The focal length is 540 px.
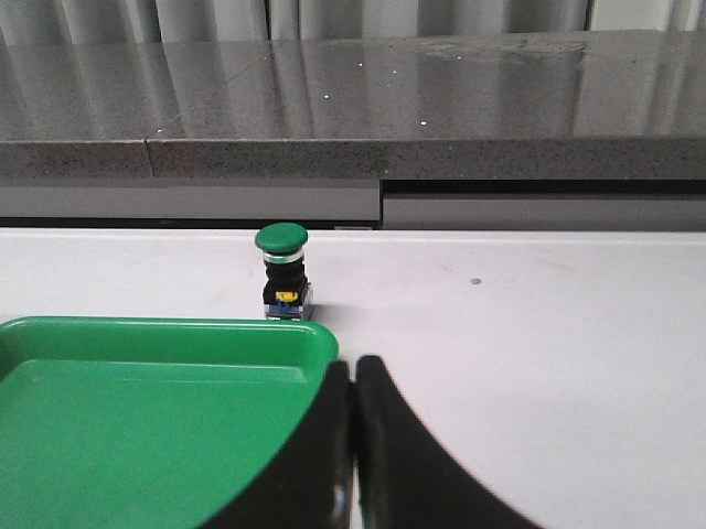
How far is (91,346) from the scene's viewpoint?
1.276 feet

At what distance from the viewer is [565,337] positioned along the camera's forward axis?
1.301ft

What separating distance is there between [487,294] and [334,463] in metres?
0.389

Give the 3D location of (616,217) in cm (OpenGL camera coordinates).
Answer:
(25.9, 3.3, -53.1)

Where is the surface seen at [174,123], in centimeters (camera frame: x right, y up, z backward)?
(-17.9, 13.1, -56.0)

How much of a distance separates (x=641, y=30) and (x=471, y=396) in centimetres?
92.5

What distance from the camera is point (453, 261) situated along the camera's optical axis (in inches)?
19.43

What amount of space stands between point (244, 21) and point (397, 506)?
104.6cm

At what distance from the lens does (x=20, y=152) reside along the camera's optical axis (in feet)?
1.755

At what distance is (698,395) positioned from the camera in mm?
344

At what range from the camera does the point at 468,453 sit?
311mm

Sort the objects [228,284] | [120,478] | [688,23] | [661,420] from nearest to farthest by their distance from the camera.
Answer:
[120,478] → [661,420] → [228,284] → [688,23]

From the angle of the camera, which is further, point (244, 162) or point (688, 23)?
point (688, 23)

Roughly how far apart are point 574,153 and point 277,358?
31.5cm

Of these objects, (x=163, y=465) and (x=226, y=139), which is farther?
(x=226, y=139)

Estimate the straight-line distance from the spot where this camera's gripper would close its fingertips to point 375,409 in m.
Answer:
0.028

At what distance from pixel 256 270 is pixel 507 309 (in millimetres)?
222

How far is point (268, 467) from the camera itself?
75 mm

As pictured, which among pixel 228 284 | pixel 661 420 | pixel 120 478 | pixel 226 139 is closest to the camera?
pixel 120 478

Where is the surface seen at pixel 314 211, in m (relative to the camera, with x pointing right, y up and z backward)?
(-0.036, 0.042, -0.561)

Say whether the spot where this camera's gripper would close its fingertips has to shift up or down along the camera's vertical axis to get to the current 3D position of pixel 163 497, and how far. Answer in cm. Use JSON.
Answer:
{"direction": "down", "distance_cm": 9.9}

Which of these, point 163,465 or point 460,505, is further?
point 163,465

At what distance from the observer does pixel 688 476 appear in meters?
0.292

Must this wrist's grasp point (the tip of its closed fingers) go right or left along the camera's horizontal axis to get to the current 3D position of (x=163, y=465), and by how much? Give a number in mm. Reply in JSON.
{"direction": "left", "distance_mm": 108}

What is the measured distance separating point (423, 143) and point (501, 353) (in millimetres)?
206

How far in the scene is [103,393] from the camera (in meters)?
0.361

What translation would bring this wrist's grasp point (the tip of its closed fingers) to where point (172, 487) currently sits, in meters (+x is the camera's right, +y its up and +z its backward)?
(-0.099, -0.096, -0.180)
